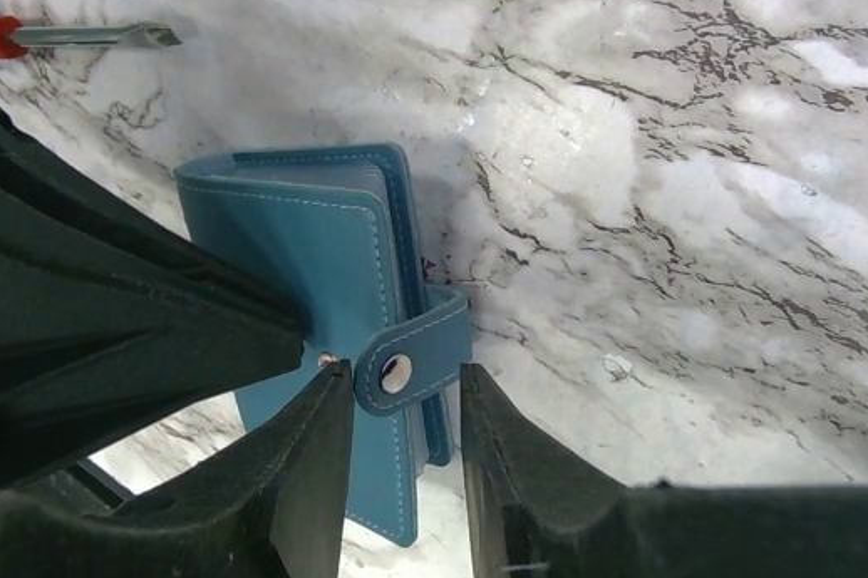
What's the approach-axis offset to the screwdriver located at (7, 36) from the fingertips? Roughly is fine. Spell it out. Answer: Four inches
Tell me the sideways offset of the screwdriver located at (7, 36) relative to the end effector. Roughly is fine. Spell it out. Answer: Five inches left
